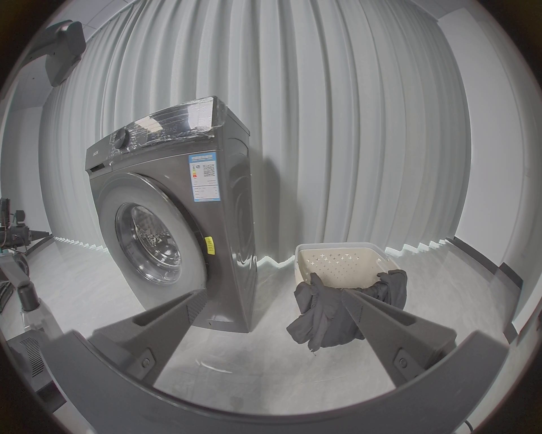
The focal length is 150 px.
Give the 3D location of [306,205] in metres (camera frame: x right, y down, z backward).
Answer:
(0.228, -0.072, -0.930)

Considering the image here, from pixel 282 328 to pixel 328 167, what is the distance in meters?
0.900

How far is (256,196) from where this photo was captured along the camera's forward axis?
0.875m

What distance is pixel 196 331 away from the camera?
1.767 ft

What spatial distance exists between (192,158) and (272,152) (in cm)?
59.1

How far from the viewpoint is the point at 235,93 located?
0.670 m

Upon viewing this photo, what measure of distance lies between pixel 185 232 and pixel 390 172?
1199 millimetres

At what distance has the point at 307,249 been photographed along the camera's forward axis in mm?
623

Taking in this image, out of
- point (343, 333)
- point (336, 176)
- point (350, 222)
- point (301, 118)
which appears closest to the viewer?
point (343, 333)

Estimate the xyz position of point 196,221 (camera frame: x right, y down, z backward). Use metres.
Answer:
(-0.190, 0.011, -0.352)

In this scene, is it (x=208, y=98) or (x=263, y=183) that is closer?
(x=208, y=98)

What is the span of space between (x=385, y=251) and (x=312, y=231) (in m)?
0.763

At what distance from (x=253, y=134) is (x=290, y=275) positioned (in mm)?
898

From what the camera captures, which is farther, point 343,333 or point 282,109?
point 282,109

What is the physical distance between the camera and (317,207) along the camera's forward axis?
88.8 cm

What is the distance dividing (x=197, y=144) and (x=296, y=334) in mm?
644

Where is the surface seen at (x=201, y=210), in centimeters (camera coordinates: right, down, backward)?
(-17.1, -1.6, -34.1)

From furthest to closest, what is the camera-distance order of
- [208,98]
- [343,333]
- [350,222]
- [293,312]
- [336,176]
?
[350,222] → [336,176] → [293,312] → [343,333] → [208,98]

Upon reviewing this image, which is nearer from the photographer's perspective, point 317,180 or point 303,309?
point 303,309

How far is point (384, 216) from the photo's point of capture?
0.925 meters

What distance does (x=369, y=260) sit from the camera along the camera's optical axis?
1.949 feet

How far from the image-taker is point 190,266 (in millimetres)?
356

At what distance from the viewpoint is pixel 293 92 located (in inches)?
27.19
